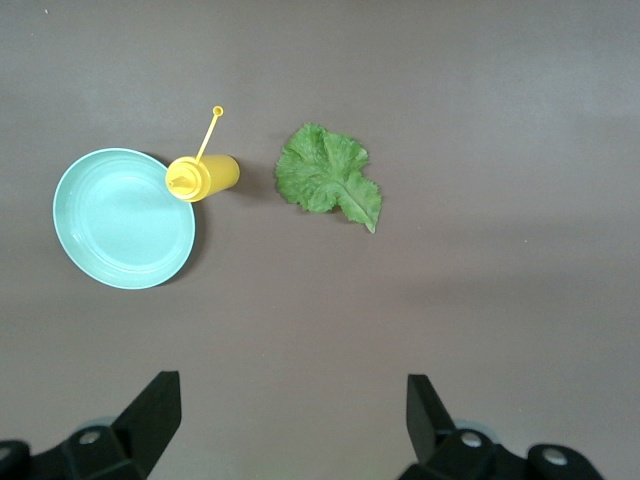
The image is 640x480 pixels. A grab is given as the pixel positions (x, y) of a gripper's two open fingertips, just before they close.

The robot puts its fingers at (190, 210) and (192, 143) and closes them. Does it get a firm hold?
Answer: Yes

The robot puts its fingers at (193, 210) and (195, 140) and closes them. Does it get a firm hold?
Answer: Yes

